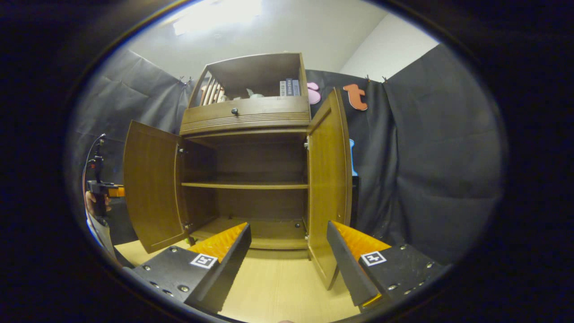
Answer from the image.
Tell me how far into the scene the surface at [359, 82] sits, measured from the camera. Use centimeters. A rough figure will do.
112 cm
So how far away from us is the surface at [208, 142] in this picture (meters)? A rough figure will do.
0.66 m
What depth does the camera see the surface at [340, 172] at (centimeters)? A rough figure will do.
23 cm
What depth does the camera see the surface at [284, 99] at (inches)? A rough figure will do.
21 in
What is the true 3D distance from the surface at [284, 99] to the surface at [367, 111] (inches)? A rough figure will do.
38 in
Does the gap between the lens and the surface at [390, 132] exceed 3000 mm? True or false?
False
